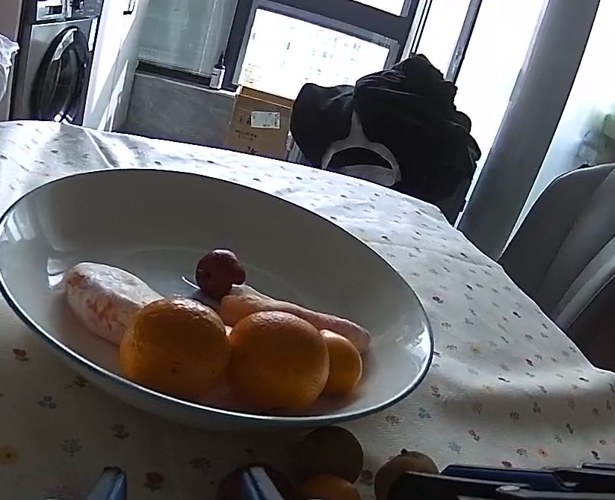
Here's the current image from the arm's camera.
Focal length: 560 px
- how far the small red fruit located at (220, 270) from the white bowl located at (43, 208)
(in millimetres) Reply in plain English.
- As the crow flies, the small red fruit located at (220, 270) to the white bowl located at (43, 208) is 94 mm.
- What's the range from the camera to the white bowl located at (43, 208)? (in millimetres) Reply in plain English.
- Relative to the camera, the white bowl located at (43, 208) sits at a depth of 253 mm.
- If you measured straight from the surface at (17, 45) to the grey chair located at (598, 244) with a ruler, what would you get? (in millimetres) Reply in plain English.
- The distance of the surface at (17, 45) from the grey chair located at (598, 244) is about 1467 mm.
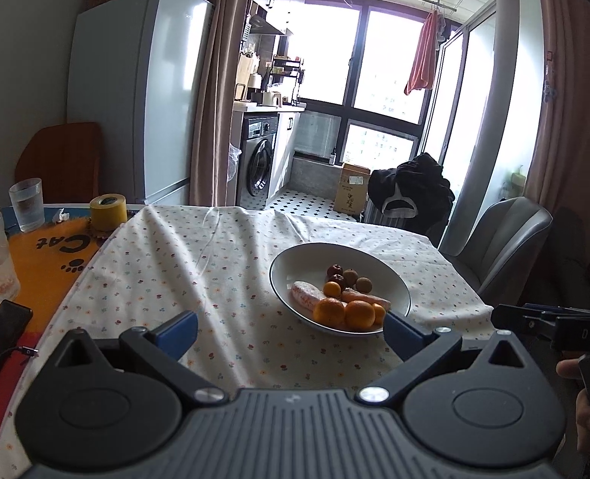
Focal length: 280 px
- how far the orange mat located at (49, 258) from the surface at (331, 185)
(in millimetres) Reply in plain English.
- As the crow flies, the orange mat located at (49, 258) to the surface at (331, 185) is 2699 mm.
- What's the range from the camera to the white bowl located at (375, 275)? (in millimetres) Reply in plain English.
- Relative to the camera, the white bowl located at (375, 275) sits at a depth of 442 mm.
- If you measured straight from the surface at (289, 28) to the surface at (349, 382) with a ruler, what would you get? (in millimetres) Reply in plain English.
- The distance of the surface at (289, 28) from the surface at (349, 382) is about 2723 mm.
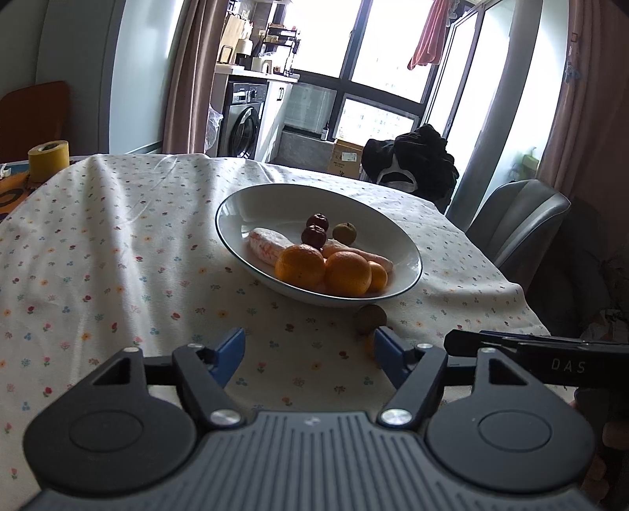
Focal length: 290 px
- how far the flowered cloth located at (117, 251) from the surface at (340, 245)
(in millimetres) Reply in plain English.
- As the crow flies, the flowered cloth located at (117, 251) to the surface at (340, 245) is 210 mm.
- What's the range from the camera to the surface at (302, 118)? (in millimetres) Reply in plain English.
- Relative to the camera, the surface at (302, 118) sits at a depth of 2678 mm.
- If you measured straight from the surface at (193, 53) to the surface at (460, 226) with a ruler, what would you get? (in millimetres) Reply in plain English.
- The distance of the surface at (193, 53) from the surface at (460, 226) is about 1413 mm.
